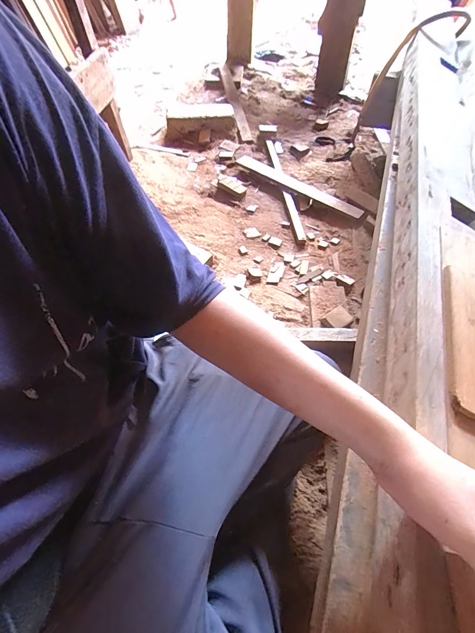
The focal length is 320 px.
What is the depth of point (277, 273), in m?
0.916
